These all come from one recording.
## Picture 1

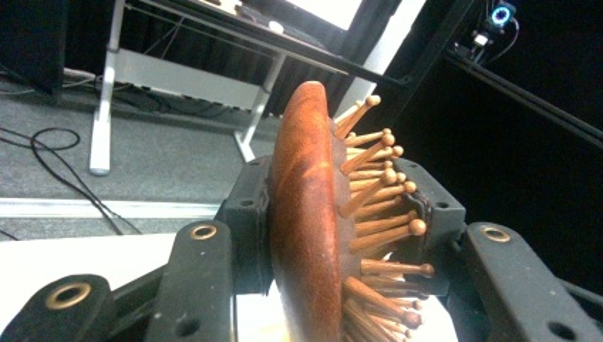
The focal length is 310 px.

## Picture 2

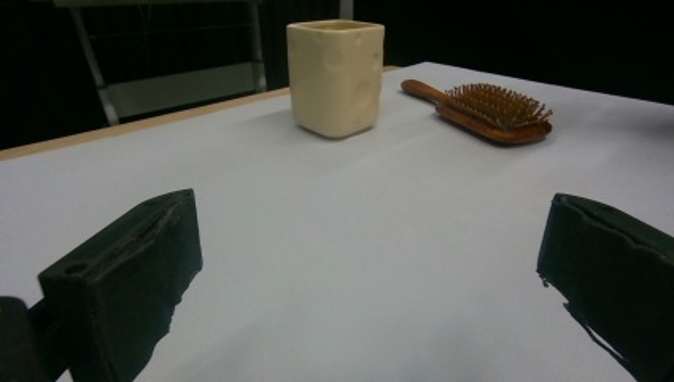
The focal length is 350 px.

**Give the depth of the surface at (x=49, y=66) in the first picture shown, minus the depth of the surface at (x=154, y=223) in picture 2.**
121.0 cm

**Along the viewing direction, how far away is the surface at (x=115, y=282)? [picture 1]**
34.6 cm

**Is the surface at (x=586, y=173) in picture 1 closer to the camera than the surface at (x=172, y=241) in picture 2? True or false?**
false

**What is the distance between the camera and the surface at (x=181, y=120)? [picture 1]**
184.5 cm

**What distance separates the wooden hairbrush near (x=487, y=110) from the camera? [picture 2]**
38.3 cm

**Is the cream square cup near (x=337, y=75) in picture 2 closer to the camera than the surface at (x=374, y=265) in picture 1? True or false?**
false

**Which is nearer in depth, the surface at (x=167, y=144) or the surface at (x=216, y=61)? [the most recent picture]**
the surface at (x=167, y=144)

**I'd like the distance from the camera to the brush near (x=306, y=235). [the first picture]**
6.9 cm

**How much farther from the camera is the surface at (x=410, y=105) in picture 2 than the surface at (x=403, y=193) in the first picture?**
39.1 cm

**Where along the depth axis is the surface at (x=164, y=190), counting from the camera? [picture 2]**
29.0 cm

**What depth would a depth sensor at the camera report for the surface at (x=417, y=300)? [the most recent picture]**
19.2 cm

